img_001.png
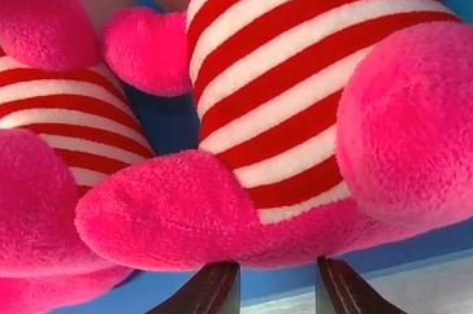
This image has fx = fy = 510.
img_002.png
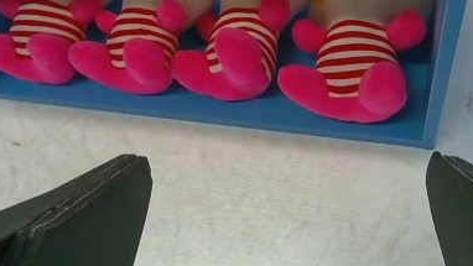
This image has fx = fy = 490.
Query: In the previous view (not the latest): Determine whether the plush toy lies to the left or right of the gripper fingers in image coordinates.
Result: right
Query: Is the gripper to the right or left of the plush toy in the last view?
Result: left
